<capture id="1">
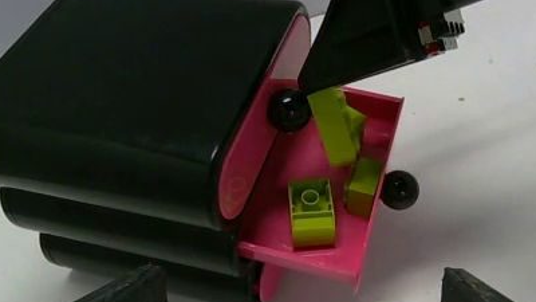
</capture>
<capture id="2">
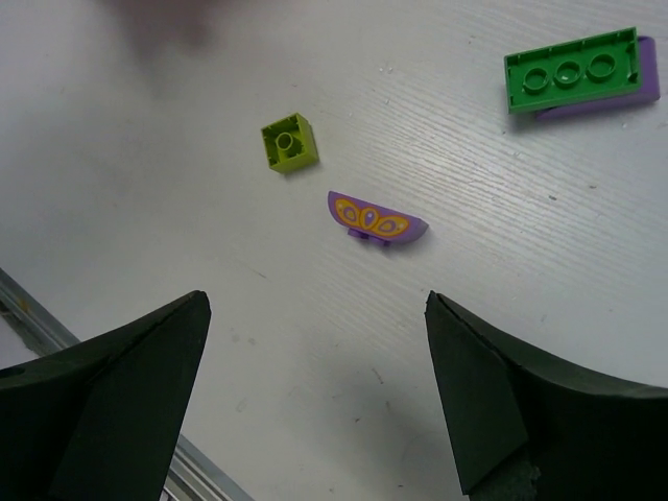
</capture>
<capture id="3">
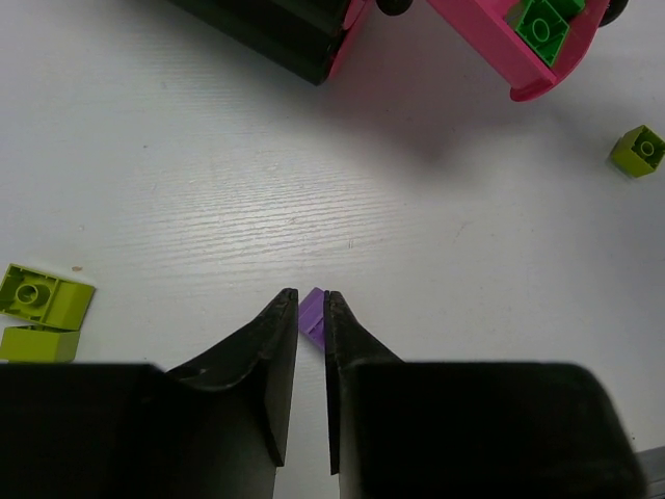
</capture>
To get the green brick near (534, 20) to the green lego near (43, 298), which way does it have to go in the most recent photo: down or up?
down
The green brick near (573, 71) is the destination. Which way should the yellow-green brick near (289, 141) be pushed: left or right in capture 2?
right
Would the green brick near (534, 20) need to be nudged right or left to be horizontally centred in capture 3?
left
